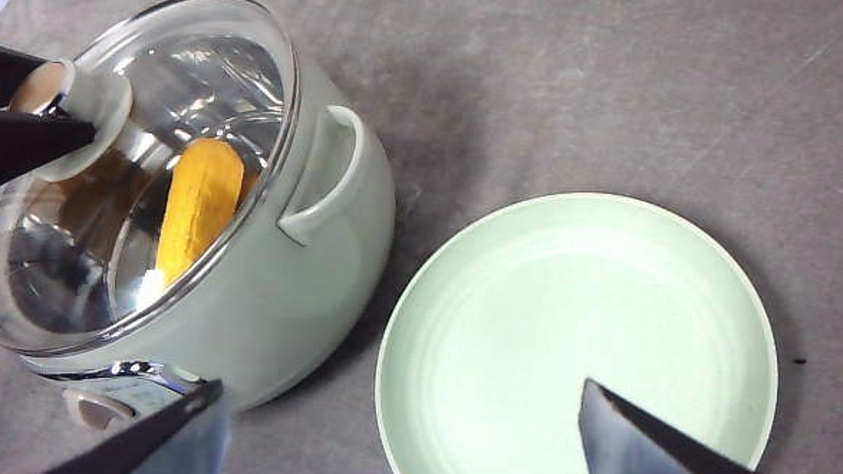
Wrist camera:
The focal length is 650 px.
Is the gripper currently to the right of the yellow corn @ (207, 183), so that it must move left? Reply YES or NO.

YES

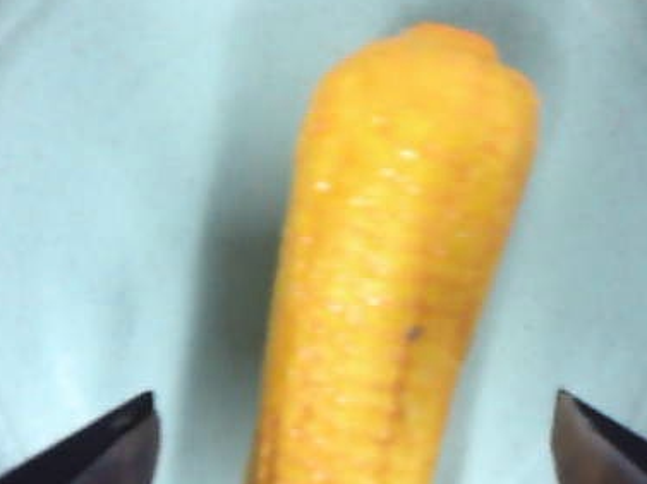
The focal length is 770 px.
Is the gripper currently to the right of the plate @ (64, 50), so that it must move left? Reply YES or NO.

YES

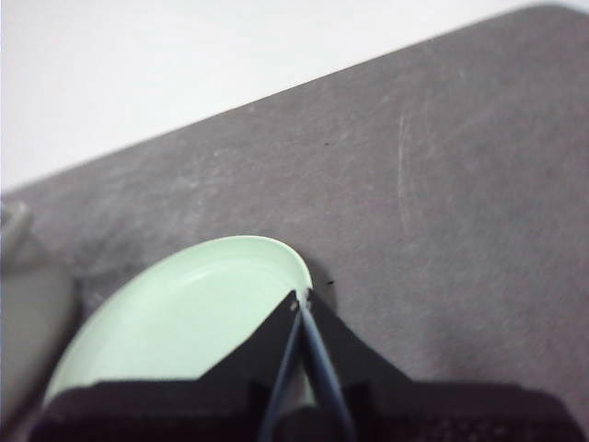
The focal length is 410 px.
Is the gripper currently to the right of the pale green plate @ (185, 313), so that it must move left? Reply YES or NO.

YES

